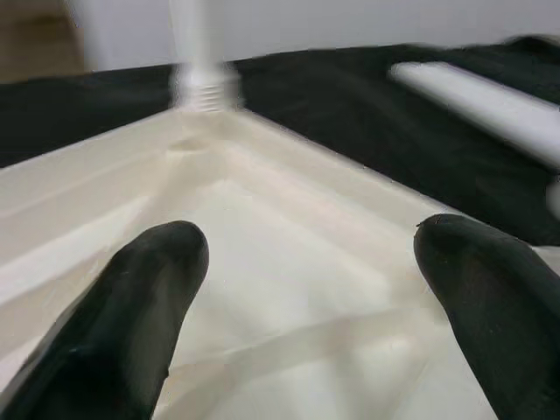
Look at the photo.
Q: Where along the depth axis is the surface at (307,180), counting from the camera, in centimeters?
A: 31.4
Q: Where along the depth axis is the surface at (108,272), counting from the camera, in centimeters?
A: 6.9
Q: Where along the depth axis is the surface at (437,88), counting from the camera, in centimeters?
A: 45.8
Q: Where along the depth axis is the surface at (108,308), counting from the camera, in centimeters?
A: 6.0
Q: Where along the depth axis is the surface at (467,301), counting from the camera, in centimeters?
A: 7.9
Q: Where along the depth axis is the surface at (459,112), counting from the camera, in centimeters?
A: 43.6
